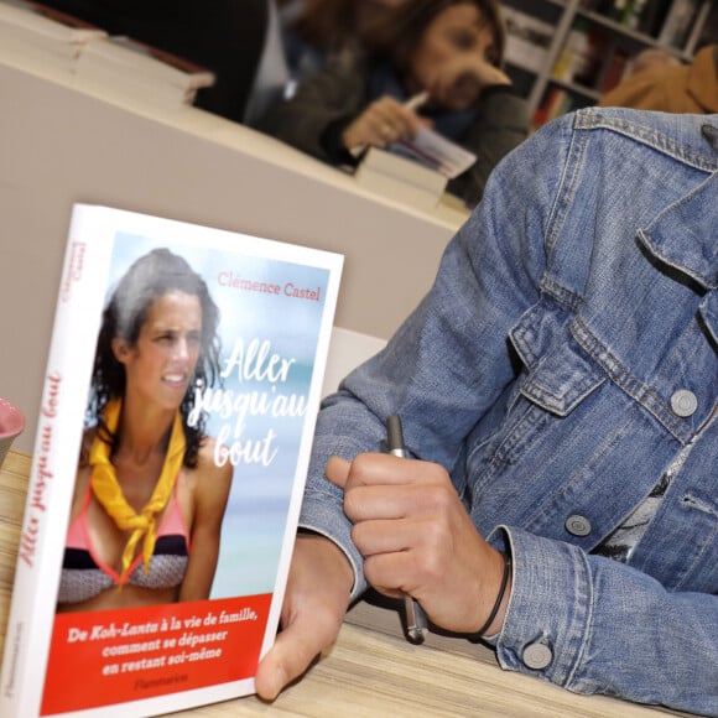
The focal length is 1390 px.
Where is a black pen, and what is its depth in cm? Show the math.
Position in the image: (409, 603)
Edge pixels: (394, 415), (419, 643)
Size in the image = sqrt((419 - 394)**2 + (643 - 415)**2) = 229 px
Actual size ~ 13.0 cm
Depth = focal length * actual size / size in the image = 1390 * 13.0 / 229 = 78.9 cm
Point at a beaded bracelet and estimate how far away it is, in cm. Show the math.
Position in the image: (498, 597)
Edge pixels: (480, 636), (510, 557)
Size in the image = sqrt((510 - 480)**2 + (636 - 557)**2) = 85 px
Actual size ~ 5.1 cm
Depth = focal length * actual size / size in the image = 1390 * 5.1 / 85 = 83.4 cm
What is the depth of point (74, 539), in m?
0.606
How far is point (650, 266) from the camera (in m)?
0.907
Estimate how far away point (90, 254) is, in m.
0.587
